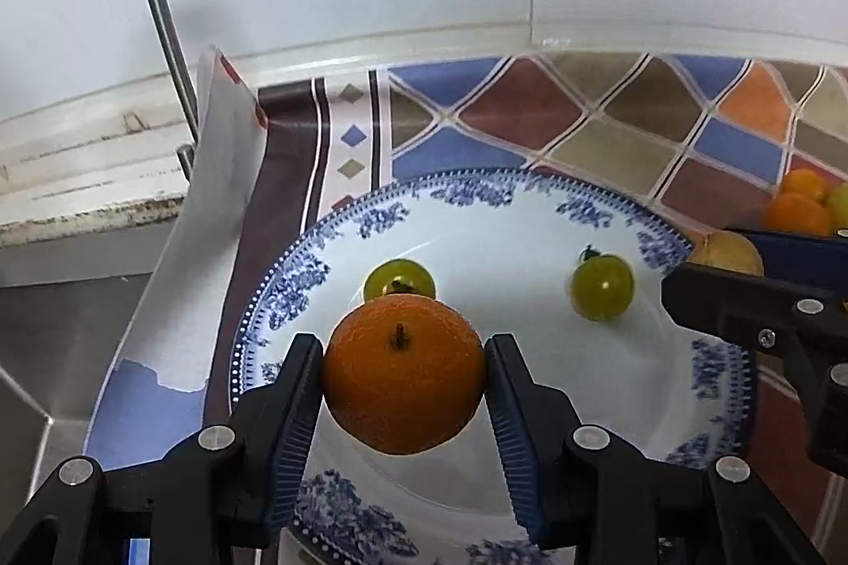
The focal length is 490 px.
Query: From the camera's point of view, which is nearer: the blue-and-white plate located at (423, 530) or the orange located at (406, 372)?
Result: The orange
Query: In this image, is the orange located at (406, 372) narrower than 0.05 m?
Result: Yes
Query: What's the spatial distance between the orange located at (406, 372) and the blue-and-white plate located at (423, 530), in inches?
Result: 3.0 in
